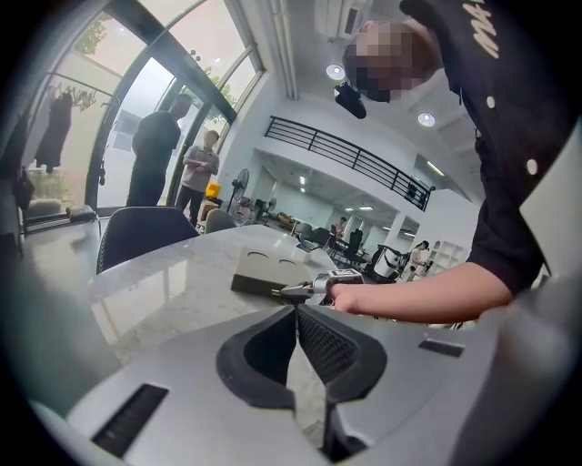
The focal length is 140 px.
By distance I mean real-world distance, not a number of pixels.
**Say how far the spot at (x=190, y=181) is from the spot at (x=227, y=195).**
2.22 m

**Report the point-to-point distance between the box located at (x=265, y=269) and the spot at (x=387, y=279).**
4.29 m

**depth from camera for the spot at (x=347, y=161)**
3.79 m

